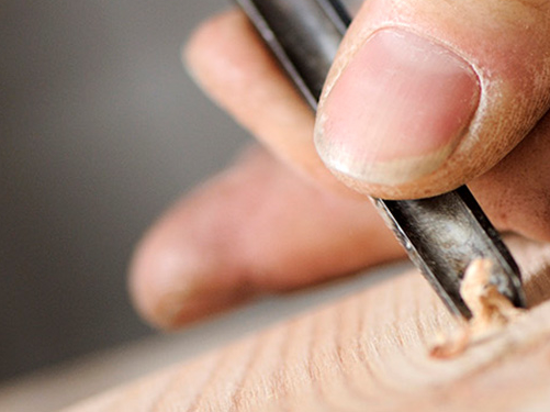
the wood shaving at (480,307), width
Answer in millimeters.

6 millimeters

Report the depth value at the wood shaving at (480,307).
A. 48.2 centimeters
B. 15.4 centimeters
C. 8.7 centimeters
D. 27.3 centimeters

B. 15.4 centimeters

